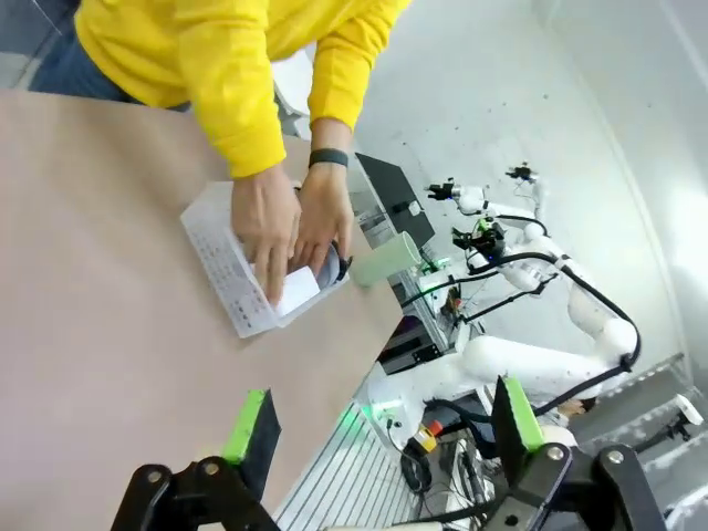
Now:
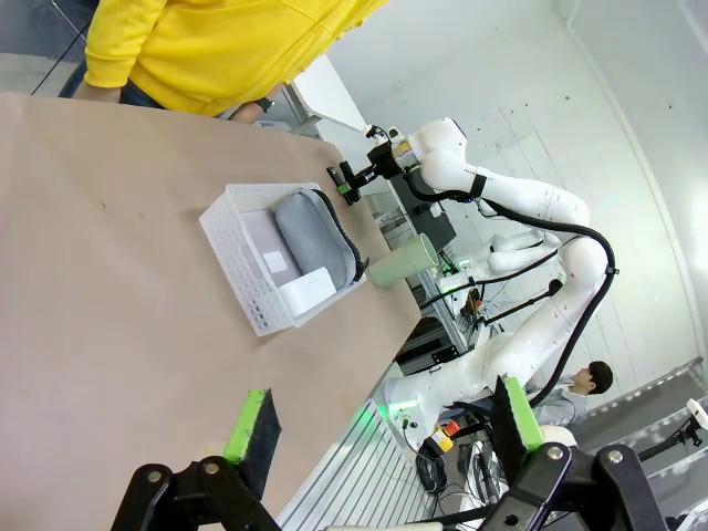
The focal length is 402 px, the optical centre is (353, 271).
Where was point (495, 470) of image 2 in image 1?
[479, 468]
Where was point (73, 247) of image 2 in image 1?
[52, 247]
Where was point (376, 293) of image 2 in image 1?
[359, 292]
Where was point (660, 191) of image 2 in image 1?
[639, 190]
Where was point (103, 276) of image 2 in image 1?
[83, 276]
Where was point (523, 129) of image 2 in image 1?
[502, 129]
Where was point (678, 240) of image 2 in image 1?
[657, 238]
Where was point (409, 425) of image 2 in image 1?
[394, 425]
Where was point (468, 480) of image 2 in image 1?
[453, 479]
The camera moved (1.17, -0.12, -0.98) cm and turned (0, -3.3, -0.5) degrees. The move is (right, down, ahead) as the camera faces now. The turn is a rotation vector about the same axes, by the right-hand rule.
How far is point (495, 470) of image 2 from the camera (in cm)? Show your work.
Match in image 1: (479, 468)
Lens distortion: too large to triangulate
Depth by eye ≈ 118.2 cm
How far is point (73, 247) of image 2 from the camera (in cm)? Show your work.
Match in image 1: (52, 247)
Lens distortion: too large to triangulate
Depth by eye ≈ 35.4 cm
